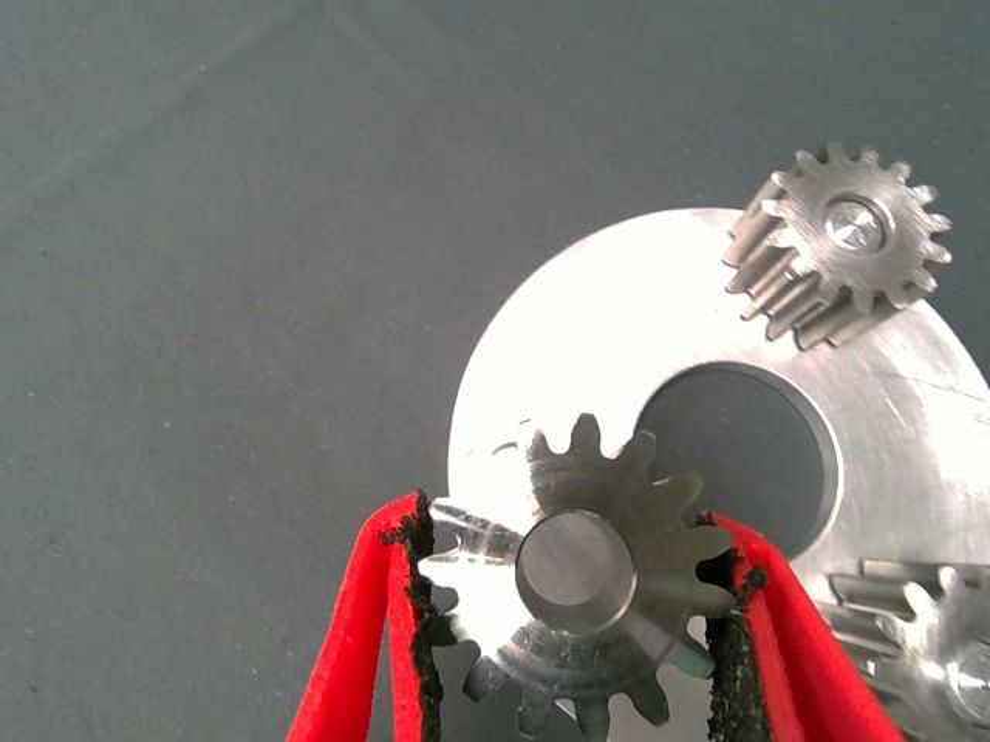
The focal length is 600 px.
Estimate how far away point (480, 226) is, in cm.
16.4
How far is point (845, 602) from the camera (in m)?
0.13
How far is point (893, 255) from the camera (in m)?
0.12
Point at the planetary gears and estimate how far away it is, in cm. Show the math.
Position in the image: (585, 582)
Opposite edges: (528, 428), (628, 696)
Span in the image = sqrt((628 - 528)^2 + (696 - 428)^2) = 286 px
Physical span: about 3.6 cm
Depth = focal length * physical span / span in the image = 600 * 3.6 / 286 = 7.6 cm
